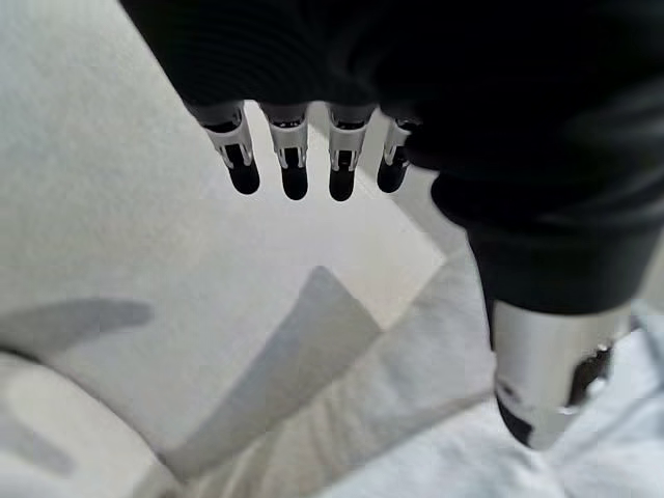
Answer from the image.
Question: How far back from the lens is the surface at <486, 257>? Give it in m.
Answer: 0.063

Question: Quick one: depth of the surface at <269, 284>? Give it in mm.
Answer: 330

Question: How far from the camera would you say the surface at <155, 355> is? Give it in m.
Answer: 0.311

